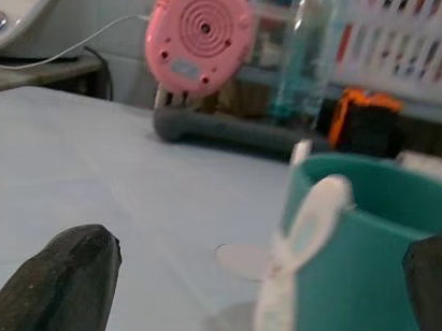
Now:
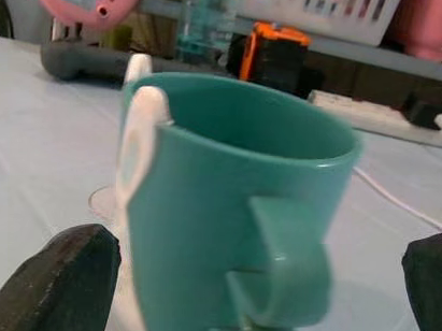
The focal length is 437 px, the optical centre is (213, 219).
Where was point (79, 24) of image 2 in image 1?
[185, 92]
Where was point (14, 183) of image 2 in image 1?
[147, 237]
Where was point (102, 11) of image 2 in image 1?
[205, 80]
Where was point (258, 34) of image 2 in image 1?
[349, 101]
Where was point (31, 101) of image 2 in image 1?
[147, 161]
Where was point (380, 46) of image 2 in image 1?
out of view
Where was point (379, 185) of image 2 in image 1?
out of view
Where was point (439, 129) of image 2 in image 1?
out of view
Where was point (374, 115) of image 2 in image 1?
out of view
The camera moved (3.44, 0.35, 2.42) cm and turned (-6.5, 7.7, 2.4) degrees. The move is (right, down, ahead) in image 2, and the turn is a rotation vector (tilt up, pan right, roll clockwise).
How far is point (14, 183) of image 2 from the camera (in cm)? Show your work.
In image 1: (147, 237)
Lens distortion: small
Corrected for the turn = (147, 237) rotated by (6.5, -7.7, -2.4) degrees = (85, 191)
Parallax in x = 85 - 14 = 71 px
Pixels from centre = 85 - 213 = -128 px
Depth = (focal length * move right - pixels from centre * move ahead) / parallax = (437 * 3.44 - (-128) * 2.42) / 71 = (1503.28 - (-309.76)) / 71 = 1813.04 / 71 = 25.5 cm
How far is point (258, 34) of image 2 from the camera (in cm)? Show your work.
In image 1: (349, 101)
Lens distortion: small
Corrected for the turn = (349, 101) rotated by (6.5, -7.7, -2.4) degrees = (285, 46)
Parallax in x = 285 - 258 = 27 px
Pixels from centre = 285 - 213 = 72 px
Depth = (focal length * move right - pixels from centre * move ahead) / parallax = (437 * 3.44 - 72 * 2.42) / 27 = (1503.28 - 174.24) / 27 = 1329.04 / 27 = 49.2 cm
